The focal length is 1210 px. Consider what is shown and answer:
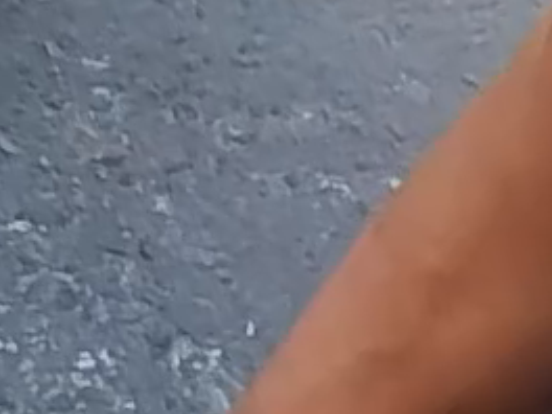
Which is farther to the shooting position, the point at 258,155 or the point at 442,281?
the point at 258,155

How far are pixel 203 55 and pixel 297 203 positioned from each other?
0.11 meters

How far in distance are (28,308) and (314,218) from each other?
0.517ft

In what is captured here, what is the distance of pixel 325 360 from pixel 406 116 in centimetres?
36.1

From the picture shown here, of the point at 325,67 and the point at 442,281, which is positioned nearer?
the point at 442,281

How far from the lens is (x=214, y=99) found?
2.227 feet

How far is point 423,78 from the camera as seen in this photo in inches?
27.75

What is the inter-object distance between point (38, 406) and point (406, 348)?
26.2 cm

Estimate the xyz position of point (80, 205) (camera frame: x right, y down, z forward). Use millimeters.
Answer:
(-100, -1, 618)

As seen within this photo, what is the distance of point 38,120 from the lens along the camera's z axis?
0.65 meters

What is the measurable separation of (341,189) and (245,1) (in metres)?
0.14

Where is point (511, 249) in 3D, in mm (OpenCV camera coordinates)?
(60, 11, 320)

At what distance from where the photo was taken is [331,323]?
35.0cm

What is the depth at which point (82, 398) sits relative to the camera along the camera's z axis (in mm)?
553

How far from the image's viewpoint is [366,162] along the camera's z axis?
666mm

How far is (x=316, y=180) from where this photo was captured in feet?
2.14

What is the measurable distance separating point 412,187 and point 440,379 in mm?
54

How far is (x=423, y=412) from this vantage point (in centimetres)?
33.8

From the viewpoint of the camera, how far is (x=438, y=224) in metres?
0.33

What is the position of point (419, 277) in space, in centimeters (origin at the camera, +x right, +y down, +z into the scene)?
(3.8, 1.9, 33.4)
